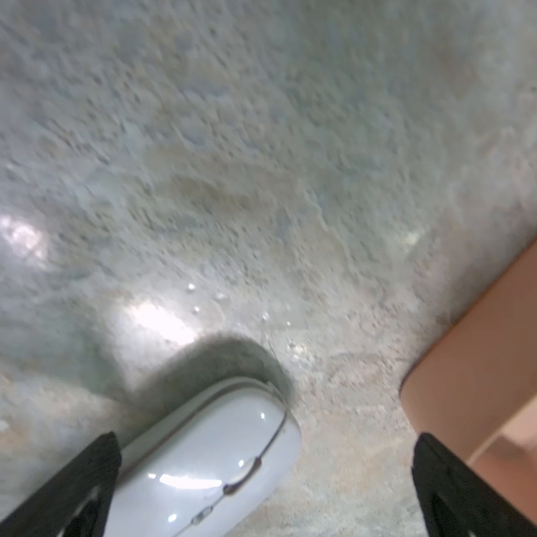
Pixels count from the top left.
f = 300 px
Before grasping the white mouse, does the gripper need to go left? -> Yes
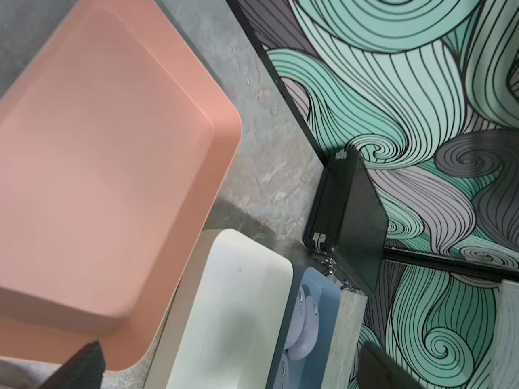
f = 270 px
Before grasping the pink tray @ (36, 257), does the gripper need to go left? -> Yes
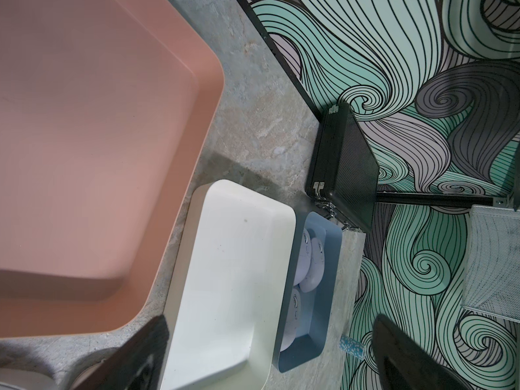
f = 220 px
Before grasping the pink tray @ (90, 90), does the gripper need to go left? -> Yes
